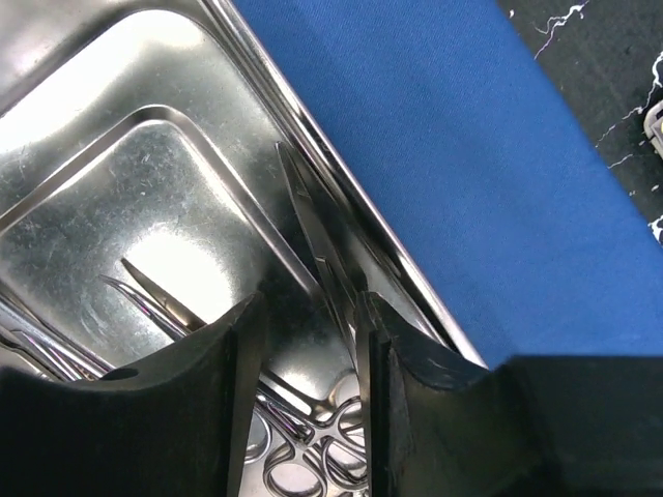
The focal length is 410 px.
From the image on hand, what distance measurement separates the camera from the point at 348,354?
16.2cm

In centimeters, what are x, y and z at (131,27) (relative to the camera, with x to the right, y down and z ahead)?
(-6.6, -7.4, 13.3)

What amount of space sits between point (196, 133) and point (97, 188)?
0.133 ft

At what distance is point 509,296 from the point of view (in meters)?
0.16

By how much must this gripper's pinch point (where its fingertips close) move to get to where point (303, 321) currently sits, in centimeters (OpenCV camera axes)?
(-0.3, 1.0, 0.9)

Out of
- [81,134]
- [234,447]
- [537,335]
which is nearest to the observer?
[234,447]

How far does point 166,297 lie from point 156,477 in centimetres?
10.1

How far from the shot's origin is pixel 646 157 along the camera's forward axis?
158 millimetres

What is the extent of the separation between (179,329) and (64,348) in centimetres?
4.4

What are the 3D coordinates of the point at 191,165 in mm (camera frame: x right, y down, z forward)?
(-50, -31, 144)

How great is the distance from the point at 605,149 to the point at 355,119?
0.10m

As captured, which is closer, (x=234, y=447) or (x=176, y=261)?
(x=234, y=447)

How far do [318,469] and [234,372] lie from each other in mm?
99

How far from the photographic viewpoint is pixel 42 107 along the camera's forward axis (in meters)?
0.14

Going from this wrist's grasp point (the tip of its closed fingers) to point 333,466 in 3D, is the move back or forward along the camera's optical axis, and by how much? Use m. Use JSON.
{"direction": "forward", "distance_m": 0.023}

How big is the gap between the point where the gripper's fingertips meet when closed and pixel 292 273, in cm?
1.2

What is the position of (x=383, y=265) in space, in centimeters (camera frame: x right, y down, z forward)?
(1.9, 0.5, 15.3)

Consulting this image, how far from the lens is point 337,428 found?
17.0cm

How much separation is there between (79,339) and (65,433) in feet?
0.44

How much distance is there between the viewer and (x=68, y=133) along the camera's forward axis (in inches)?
5.47

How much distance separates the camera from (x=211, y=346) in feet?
0.29

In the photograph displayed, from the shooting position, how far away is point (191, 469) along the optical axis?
0.07 metres

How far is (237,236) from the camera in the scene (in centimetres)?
15.1

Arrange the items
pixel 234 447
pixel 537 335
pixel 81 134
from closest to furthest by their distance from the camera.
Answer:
1. pixel 234 447
2. pixel 81 134
3. pixel 537 335

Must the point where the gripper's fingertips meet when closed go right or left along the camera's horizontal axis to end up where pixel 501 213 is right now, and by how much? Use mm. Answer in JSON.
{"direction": "right", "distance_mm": 72}

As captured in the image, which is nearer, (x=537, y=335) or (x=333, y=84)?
(x=333, y=84)

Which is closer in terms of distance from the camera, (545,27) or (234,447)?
(234,447)
